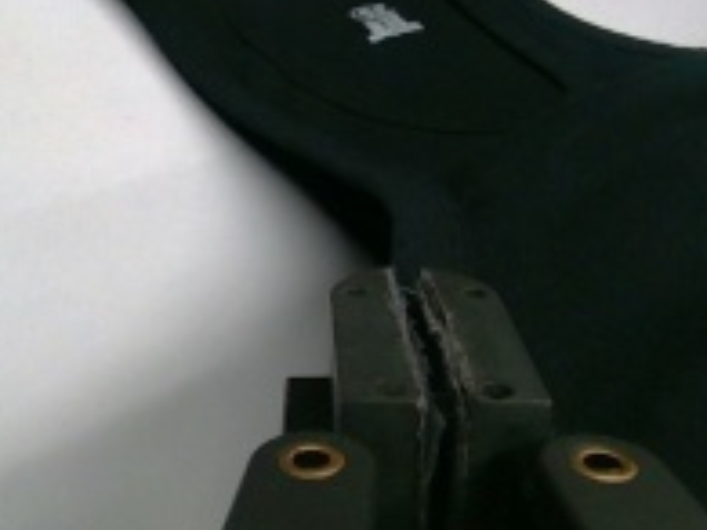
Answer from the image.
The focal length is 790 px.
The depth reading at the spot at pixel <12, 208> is 21.3 cm.
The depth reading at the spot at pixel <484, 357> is 8.6 cm.
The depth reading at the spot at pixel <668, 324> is 24.4 cm.
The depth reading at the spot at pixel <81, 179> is 22.8 cm.
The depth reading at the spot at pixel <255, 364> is 20.1 cm.
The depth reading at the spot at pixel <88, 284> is 20.3 cm.
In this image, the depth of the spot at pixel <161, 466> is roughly 17.5 cm.
